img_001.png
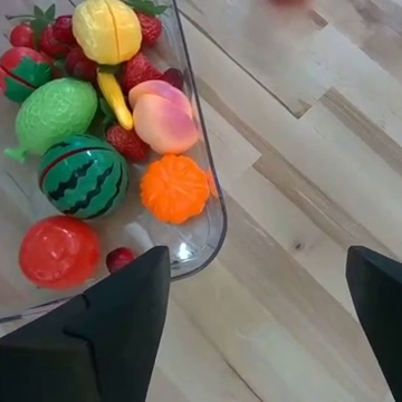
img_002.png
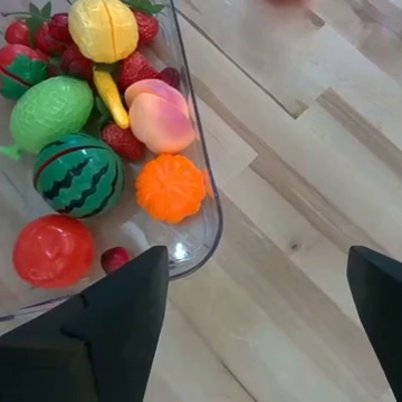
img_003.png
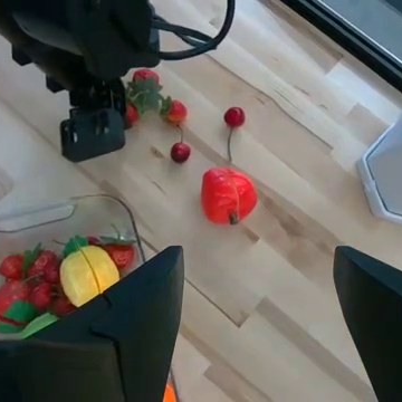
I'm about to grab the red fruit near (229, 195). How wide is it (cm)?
5.8 cm.
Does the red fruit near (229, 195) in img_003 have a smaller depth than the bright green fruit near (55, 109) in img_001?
No.
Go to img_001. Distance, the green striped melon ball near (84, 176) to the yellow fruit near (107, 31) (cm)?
10.5 cm.
